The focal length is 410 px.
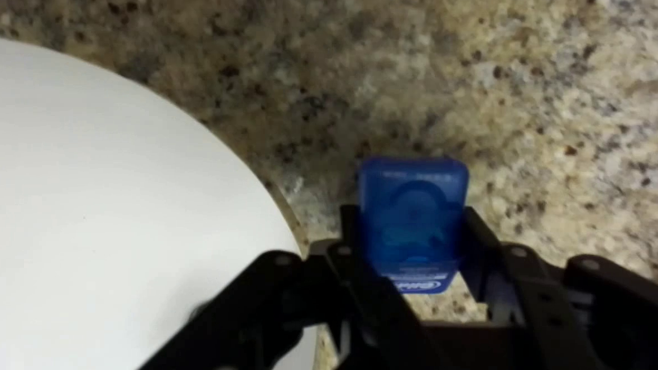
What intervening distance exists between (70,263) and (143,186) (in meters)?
0.052

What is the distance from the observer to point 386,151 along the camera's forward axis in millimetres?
187

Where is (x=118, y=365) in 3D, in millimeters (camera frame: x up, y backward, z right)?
(-94, -215, -109)

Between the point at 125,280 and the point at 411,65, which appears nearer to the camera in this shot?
the point at 411,65

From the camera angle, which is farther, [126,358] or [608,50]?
[126,358]

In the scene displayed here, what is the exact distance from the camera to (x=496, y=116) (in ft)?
0.613

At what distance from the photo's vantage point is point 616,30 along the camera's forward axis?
7.00 inches

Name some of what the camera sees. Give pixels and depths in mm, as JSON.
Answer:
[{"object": "white basin", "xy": [107, 217], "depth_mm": 185}]

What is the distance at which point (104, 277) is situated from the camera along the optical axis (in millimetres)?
196

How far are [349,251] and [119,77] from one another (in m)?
0.117

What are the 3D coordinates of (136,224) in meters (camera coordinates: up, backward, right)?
(-0.018, -0.189, -0.088)

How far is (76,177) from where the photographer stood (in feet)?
0.584

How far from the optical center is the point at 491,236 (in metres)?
0.139

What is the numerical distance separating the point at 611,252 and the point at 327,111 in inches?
7.04

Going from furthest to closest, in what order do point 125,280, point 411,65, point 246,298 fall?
point 125,280
point 411,65
point 246,298

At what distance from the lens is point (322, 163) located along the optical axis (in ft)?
0.608

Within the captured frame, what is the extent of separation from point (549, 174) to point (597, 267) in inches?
3.84

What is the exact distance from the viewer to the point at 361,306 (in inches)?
3.63
